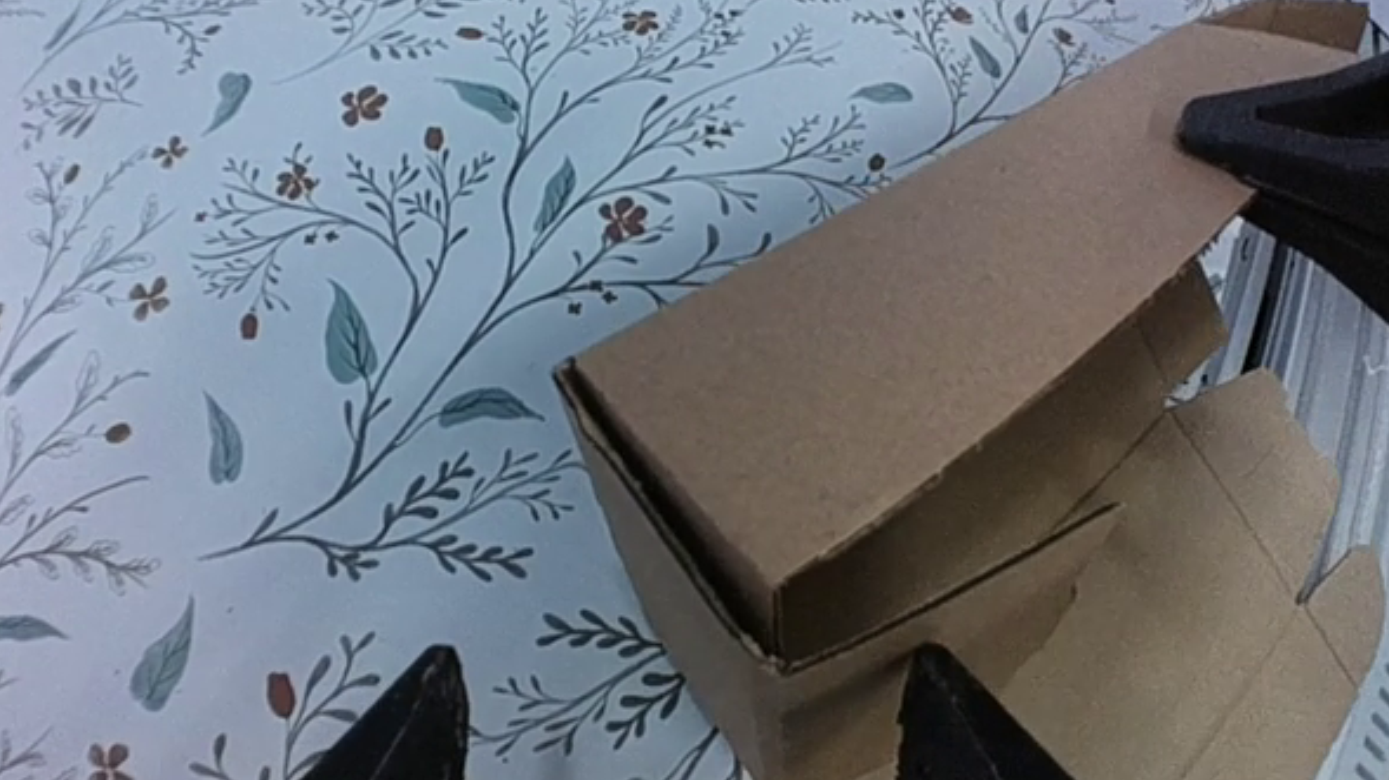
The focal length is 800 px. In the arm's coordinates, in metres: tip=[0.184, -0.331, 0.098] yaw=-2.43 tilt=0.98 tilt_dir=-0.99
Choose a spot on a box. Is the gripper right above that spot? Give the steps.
Box: pixel (845, 444)
Spot straight below the gripper: (610, 698)
Offset right in the image ≈ 0.014 m
Offset up in the image ≈ 0.027 m
Image right, in the arm's axes = (cos(yaw), sin(yaw)) = (cos(-2.43), sin(-2.43)) = (-0.757, -0.653)
Image up, in the arm's axes = (-sin(yaw), cos(yaw)) = (0.653, -0.757)
Move = offset right * image right + offset up * image up = 0.014 * (-0.757, -0.653) + 0.027 * (0.653, -0.757) = (0.007, -0.030) m
Goal = tip + move = (0.184, -0.331) + (0.007, -0.030) = (0.191, -0.361) m
Distance to move = sqrt(0.007^2 + (-0.030)^2) = 0.031 m
Lined up (within 0.02 m)? 0.031 >= 0.02, so no
